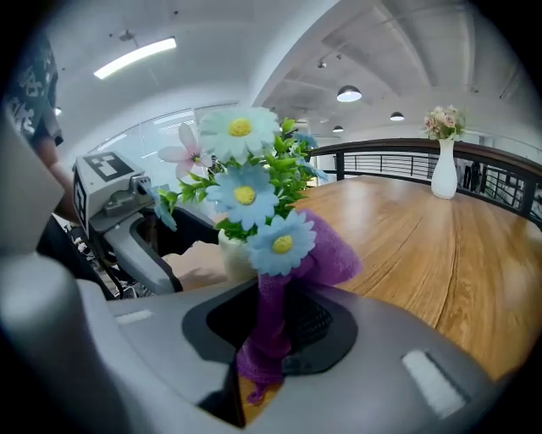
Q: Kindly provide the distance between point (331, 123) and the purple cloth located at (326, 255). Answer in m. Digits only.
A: 6.829
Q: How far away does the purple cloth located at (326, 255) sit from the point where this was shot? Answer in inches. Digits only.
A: 3.9
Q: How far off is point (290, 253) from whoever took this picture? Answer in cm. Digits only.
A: 8.5
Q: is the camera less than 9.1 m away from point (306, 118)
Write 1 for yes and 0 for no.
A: 1
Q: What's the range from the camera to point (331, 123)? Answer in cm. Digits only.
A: 479.3
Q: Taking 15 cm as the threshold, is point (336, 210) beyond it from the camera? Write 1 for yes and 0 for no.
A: 1
